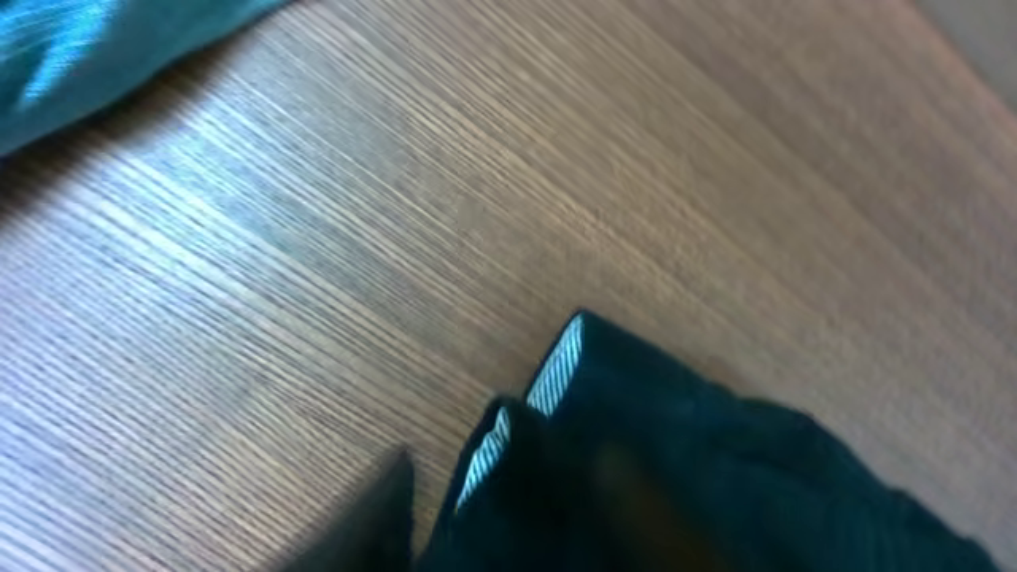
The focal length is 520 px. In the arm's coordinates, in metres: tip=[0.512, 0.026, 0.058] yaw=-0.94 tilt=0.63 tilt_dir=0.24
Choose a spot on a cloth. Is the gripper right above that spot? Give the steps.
Cloth: at (83, 46)
Where the gripper would land: (448, 420)
Offset right in the image ≈ -0.095 m
Offset up in the image ≈ 0.093 m
Image right, in the arm's axes = (cos(yaw), sin(yaw)) = (cos(-0.94), sin(-0.94)) = (0.590, -0.808)
Image up, in the arm's axes = (-sin(yaw), cos(yaw)) = (0.808, 0.590)
Move = offset right × image right + offset up × image up = -0.095 × (0.590, -0.808) + 0.093 × (0.808, 0.590) = (0.019, 0.132) m
Target = tip + move = (0.512, 0.026) + (0.019, 0.132) = (0.531, 0.158) m
Distance to move = √(0.019² + 0.132²) = 0.133 m
Lined up (within 0.02 m)? 0.133 ≥ 0.02, so no
